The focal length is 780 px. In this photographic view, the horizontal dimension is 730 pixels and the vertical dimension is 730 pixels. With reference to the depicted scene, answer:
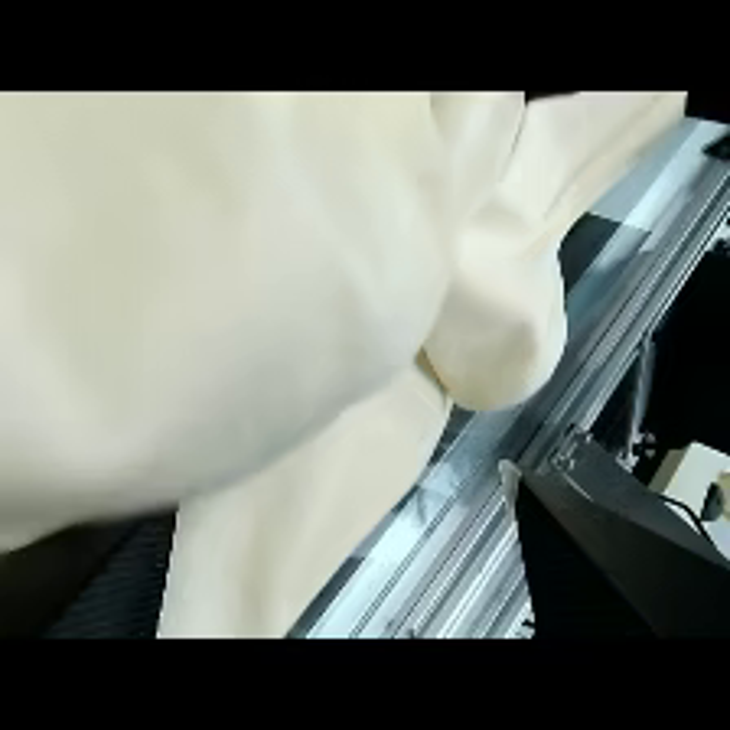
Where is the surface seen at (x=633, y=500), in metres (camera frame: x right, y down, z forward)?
(0.163, 0.069, 0.436)

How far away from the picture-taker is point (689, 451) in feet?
2.461

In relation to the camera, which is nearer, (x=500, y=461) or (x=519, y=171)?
(x=519, y=171)

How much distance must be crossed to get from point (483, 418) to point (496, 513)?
84 millimetres

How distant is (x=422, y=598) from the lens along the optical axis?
1.356ft

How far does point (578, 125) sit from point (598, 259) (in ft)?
0.459

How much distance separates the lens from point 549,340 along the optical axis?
0.922 ft

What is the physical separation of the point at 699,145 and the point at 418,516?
0.322 m

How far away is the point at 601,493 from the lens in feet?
1.432

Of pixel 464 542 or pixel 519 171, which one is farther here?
pixel 464 542

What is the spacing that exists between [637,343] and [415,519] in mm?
233

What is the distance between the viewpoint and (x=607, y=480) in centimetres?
44.4

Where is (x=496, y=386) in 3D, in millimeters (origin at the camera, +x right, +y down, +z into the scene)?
(58, 3, 289)

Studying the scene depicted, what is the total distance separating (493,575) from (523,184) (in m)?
0.234

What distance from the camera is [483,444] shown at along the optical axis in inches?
15.65

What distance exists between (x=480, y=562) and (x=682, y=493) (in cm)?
44.8

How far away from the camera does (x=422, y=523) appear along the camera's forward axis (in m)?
0.371

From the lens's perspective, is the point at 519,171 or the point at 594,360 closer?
the point at 519,171

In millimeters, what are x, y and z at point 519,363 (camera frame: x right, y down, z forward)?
(64, -5, 281)

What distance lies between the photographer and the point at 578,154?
313mm

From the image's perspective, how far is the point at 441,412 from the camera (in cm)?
30.4
